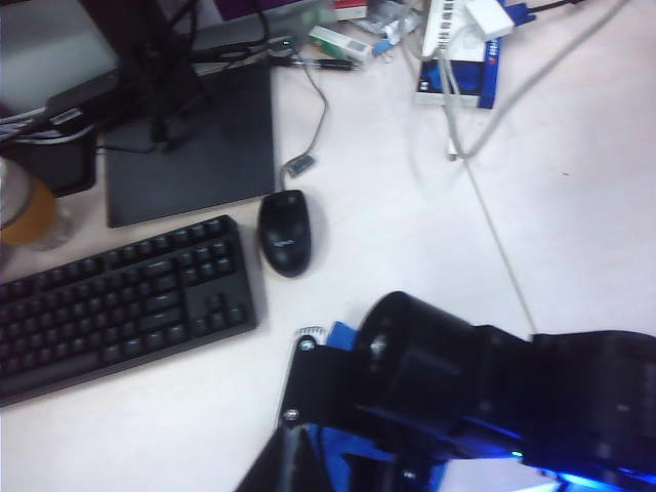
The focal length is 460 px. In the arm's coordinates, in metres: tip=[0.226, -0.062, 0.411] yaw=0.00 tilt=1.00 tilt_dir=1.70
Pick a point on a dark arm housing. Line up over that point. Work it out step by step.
Dark arm housing: at (481, 390)
Where the gripper would land: (389, 474)
Offset right in the picture ~ 0.051 m
Offset up in the picture ~ 0.031 m
Picture right, in the arm's axes = (cos(yaw), sin(yaw)) = (cos(0.00), sin(0.00)) = (1.000, 0.000)
Picture up, in the arm's axes = (-sin(yaw), cos(yaw)) = (0.000, 1.000)
Move = offset right * picture right + offset up * picture up = 0.051 * (1.000, 0.000) + 0.031 * (0.000, 1.000) = (0.051, 0.031) m
Goal = tip + move = (0.226, -0.062) + (0.051, 0.031) = (0.277, -0.031) m
Distance to move = sqrt(0.051**2 + 0.031**2) = 0.060 m
Lined up before the move (within 0.02 m)? 0.060 >= 0.02, so no
